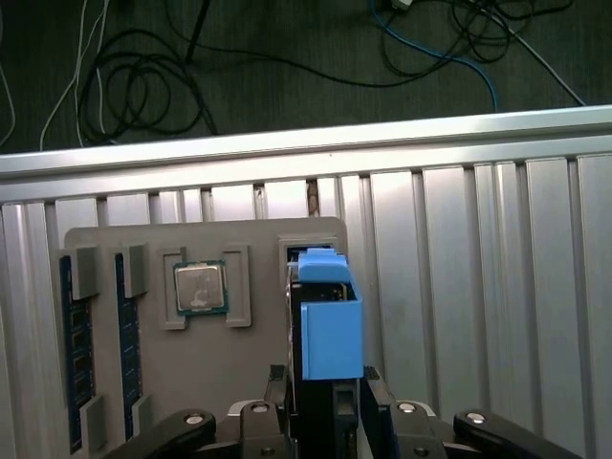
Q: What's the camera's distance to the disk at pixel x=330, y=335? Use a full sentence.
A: The disk at pixel x=330, y=335 is at a depth of 12.3 cm.
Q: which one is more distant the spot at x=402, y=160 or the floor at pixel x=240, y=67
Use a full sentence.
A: Of the two, the spot at x=402, y=160 and the floor at pixel x=240, y=67, the farther is the floor at pixel x=240, y=67.
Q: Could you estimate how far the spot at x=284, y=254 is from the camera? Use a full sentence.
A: The distance between the lens and the spot at x=284, y=254 is 26.3 cm.
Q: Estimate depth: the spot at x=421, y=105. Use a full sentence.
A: In this image, the depth of the spot at x=421, y=105 is roughly 112.3 cm.
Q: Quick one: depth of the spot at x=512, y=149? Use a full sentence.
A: The camera is separated from the spot at x=512, y=149 by 28.5 cm.
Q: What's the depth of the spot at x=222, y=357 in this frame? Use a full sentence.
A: The range from the camera to the spot at x=222, y=357 is 27.9 cm.
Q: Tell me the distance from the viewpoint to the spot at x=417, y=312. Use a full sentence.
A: The z-distance from the camera to the spot at x=417, y=312 is 28.9 cm.
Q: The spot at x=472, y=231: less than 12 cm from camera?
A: No.
